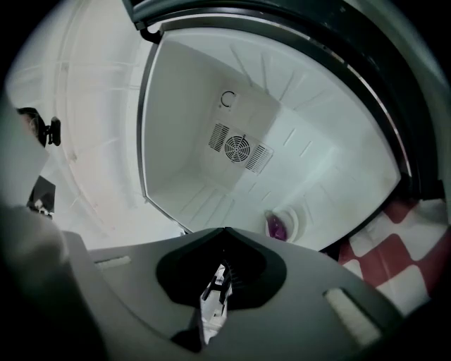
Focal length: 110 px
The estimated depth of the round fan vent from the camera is 33 centimetres.
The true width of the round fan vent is 8 centimetres.
